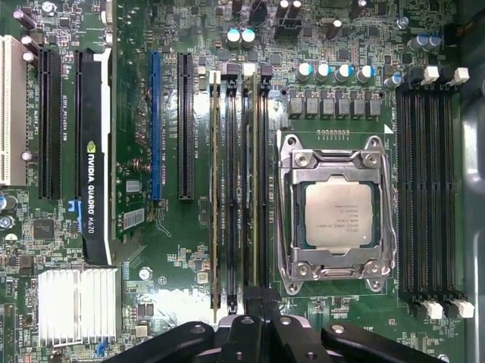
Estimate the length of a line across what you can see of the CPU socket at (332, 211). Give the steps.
Physical size ≈ 7.6 cm
Edges: (275, 213), (390, 210)
Size in the image = sqrt((390 - 275)^2 + (213 - 210)^2) = 115 px
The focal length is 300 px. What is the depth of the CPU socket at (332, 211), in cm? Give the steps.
Distance from the camera = focal length * physical size / size in the image = 300 * 7.6 / 115 = 19.8 cm
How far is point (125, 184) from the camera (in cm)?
13.0
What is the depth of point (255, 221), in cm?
18.4
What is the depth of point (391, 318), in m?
0.197
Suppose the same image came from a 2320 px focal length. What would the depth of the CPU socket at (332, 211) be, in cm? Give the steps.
Distance from the camera = focal length * physical size / size in the image = 2320 * 7.6 / 115 = 153.3 cm
